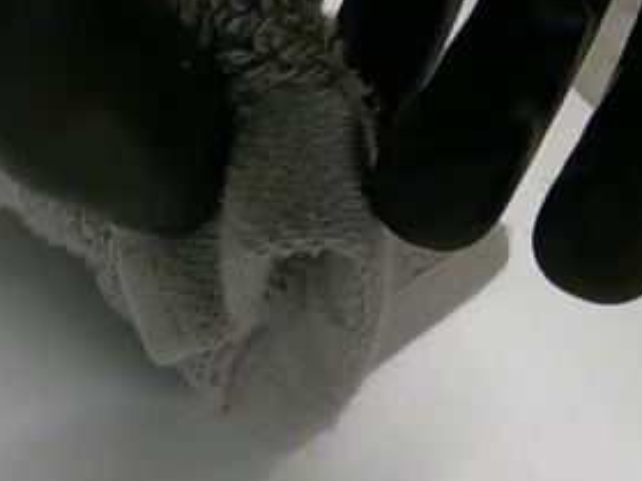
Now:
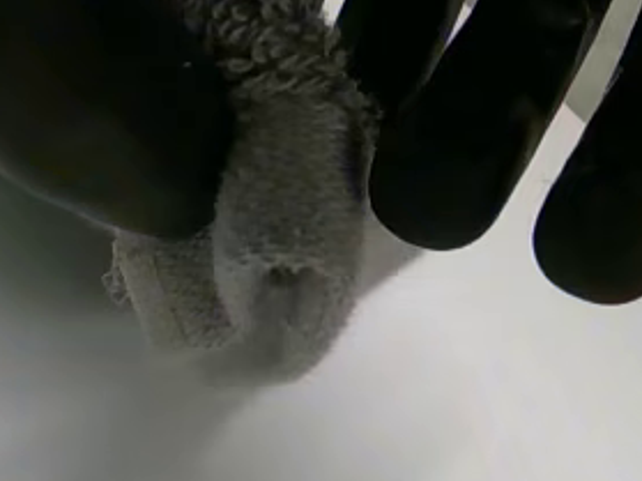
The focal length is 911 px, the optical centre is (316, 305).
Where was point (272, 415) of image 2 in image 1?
[342, 471]
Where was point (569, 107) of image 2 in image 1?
hidden
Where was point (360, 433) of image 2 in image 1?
out of view
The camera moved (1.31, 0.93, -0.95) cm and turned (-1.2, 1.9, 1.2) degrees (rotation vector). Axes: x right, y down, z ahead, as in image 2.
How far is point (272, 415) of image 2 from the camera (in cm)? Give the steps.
Match in image 1: (342, 471)
Lens distortion: small
Corrected for the turn = (342, 471) rotated by (1.2, -1.9, -1.2) degrees = (315, 451)
Disparity in x = 315 - 272 = 43 px
Pixels from centre = 315 - 316 = -1 px
Depth = (focal length * move right - pixels from centre * move ahead) / disparity = (911 * 1.31 - (-1) * (-0.95)) / 43 = (1193.41 - 0.95) / 43 = 1192.46 / 43 = 27.7 cm
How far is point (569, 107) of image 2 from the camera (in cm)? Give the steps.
Match in image 1: hidden, so can't triangulate
Depth by eye: about 64.4 cm
